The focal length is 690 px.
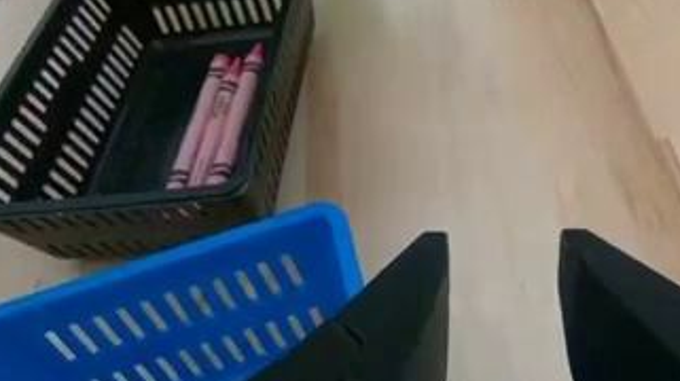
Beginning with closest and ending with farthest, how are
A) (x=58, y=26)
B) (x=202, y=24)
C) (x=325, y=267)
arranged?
1. (x=325, y=267)
2. (x=58, y=26)
3. (x=202, y=24)

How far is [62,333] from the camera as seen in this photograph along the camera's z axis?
21.4 cm

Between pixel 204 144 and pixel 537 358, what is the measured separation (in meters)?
0.16

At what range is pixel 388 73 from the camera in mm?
310

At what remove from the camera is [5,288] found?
0.952 feet

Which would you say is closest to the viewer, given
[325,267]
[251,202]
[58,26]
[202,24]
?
[325,267]

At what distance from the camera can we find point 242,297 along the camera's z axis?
21.4 centimetres

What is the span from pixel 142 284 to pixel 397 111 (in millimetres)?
133

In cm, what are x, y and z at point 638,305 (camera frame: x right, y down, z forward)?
(3.4, 1.3, 7.5)

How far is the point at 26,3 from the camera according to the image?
427mm

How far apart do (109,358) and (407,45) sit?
0.18m

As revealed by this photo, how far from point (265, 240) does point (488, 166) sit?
0.336 ft

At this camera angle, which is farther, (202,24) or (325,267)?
(202,24)

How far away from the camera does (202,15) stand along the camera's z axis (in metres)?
0.35

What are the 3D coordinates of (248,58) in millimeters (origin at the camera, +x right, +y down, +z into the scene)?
(-41, -62, 327)

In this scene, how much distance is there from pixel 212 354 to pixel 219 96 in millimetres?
127

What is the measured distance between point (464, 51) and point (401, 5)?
51 millimetres

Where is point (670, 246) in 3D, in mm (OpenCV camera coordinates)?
(112, 20, 222)

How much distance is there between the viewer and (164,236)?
257 millimetres

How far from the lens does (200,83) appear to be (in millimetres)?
339

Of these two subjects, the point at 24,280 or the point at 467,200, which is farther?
the point at 24,280

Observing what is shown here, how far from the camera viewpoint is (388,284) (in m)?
0.08

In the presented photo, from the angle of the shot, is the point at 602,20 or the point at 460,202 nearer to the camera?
the point at 460,202
